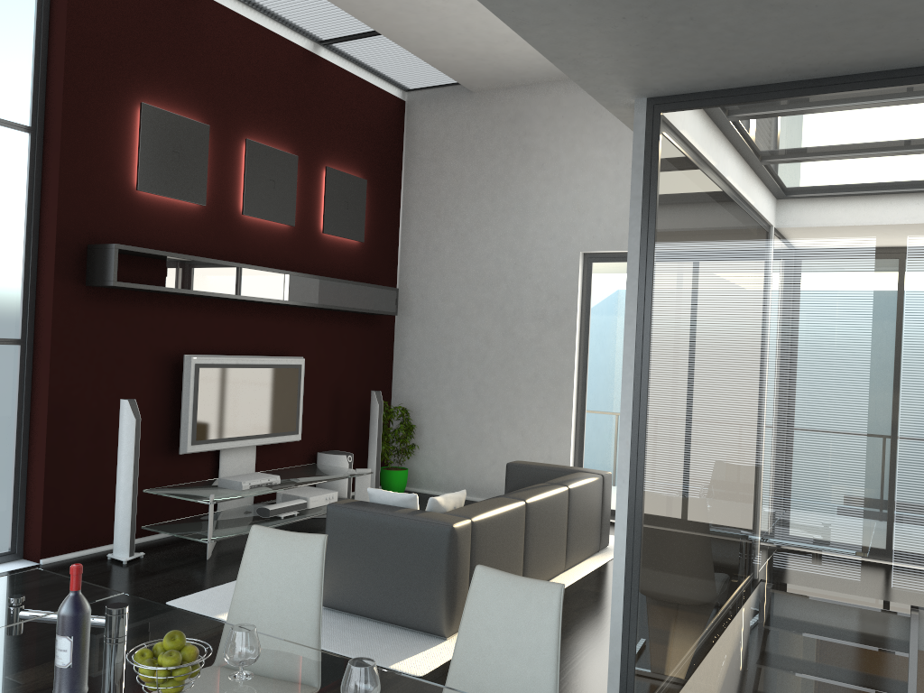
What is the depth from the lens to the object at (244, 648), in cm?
216.7
